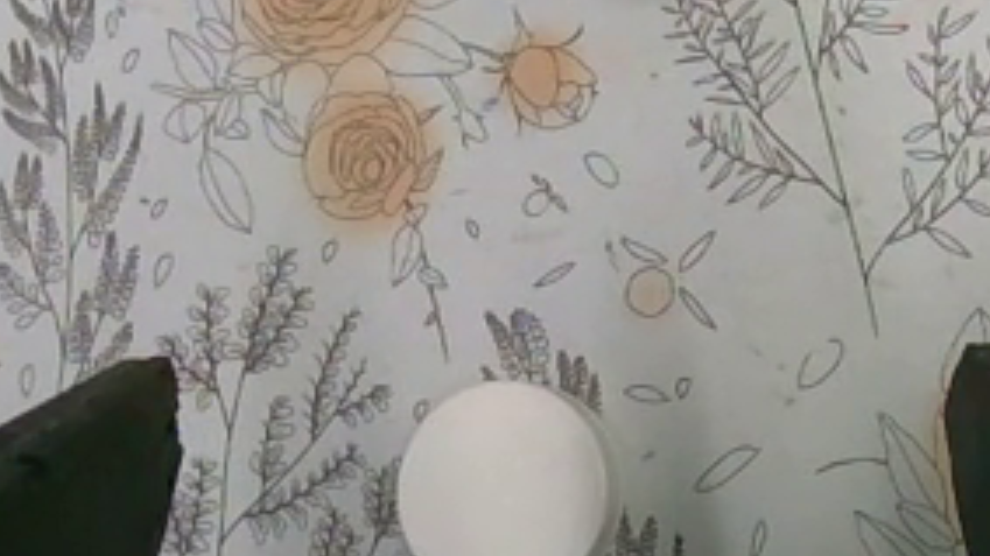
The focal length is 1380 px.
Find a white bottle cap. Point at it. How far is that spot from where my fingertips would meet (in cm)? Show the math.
Where the fingertips would meet: at (562, 395), depth ≈ 14.9 cm
White bottle cap: at (505, 491), depth ≈ 23.9 cm
Ahead = object depth - fingertip depth = 23.9 - 14.9 = 9.0 cm
Right of the fingertips ≈ -1.1 cm
Down from the fingertips ≈ 2.8 cm
Total distance = √(ahead² + right² + down²) = √(9.0² + (-1.1)² + 2.8²) = 9.5 cm
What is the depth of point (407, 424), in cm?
25.9
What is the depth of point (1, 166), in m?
0.295
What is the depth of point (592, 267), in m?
0.256
